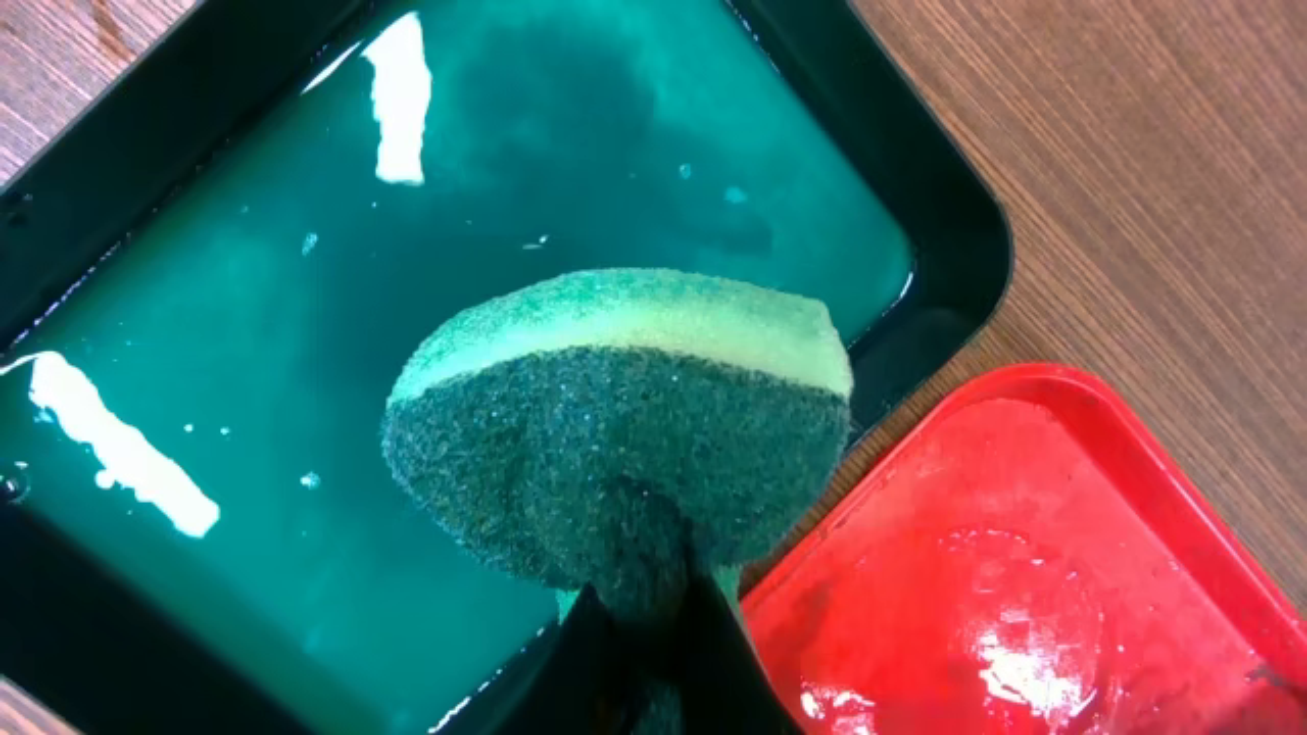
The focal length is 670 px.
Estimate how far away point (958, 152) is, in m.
0.175
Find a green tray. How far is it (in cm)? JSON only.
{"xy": [960, 225], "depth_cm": 19.2}
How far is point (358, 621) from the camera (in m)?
0.211
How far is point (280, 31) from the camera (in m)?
0.169
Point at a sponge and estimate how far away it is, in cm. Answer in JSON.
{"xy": [621, 442], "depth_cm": 7.6}
